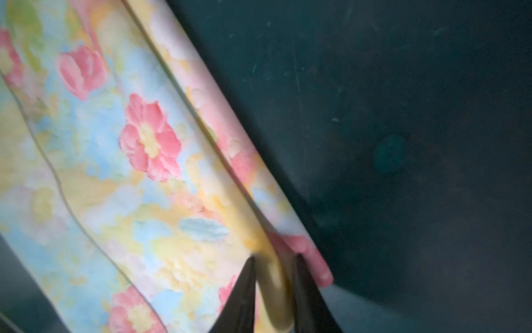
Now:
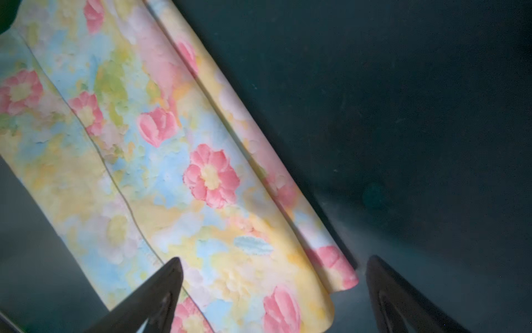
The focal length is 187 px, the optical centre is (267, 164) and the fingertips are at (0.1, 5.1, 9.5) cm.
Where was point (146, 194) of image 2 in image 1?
[78, 162]
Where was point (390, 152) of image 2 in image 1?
[420, 84]
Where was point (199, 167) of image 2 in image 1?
[136, 128]
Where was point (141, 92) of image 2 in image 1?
[59, 24]
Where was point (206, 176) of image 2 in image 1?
[145, 139]
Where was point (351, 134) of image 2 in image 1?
[359, 61]
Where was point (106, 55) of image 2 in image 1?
out of view
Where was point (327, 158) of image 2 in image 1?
[322, 102]
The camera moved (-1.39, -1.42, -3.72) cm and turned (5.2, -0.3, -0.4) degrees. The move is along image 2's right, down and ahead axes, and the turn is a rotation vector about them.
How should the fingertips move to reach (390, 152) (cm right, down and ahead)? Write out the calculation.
In image 1: (420, 84)
Lens distortion: small
Without the rotation = (420, 84) rotated by (-5.2, 0.3, 0.4) degrees = (417, 104)
Disparity in y = 104 − 152 = -48 px
Pixels from centre = 104 − 164 = -60 px
Depth = (focal length × move down − pixels from centre × move ahead) / disparity = (187 × (-1.42) − (-60) × (-3.72)) / (-48) = (-265.54 − 223.2) / (-48) = -488.74 / (-48) = 10.2 cm
Right of the camera = (x − centre x) × depth / focal length = (390 − 267) × 10.2 / 187 = 6.7 cm
Down from the camera = (y − centre y) × depth / focal length = (152 − 164) × 10.2 / 187 = -0.7 cm
Offset = (right, down, depth) − fingertips = (6.7, -0.7, 10.2) − (0.1, 5.1, 9.5) = (6.6, -5.8, 0.7) cm
Would closing now pinch that exact spot? no
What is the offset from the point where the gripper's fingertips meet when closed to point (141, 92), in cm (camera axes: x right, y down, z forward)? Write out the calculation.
In image 1: (59, 24)
Lens distortion: small
Without the rotation = (59, 24) rotated by (-5.2, 0.3, 0.4) degrees = (74, 48)
Disparity in x = 74 − 141 = -67 px
Pixels from centre = 74 − 267 = -193 px
Depth = (focal length × move right − pixels from centre × move ahead) / disparity = (187 × (-1.39) − (-193) × (-3.72)) / (-67) = (-259.93 − 717.96) / (-67) = -977.89 / (-67) = 14.6 cm
Right of the camera ≈ -9.9 cm
Down from the camera ≈ -5.2 cm
Offset = (right, down, depth) − fingertips = (-9.9, -5.2, 14.6) − (0.1, 5.1, 9.5) = (-10.0, -10.3, 5.1) cm
Would closing now pinch that exact spot? no
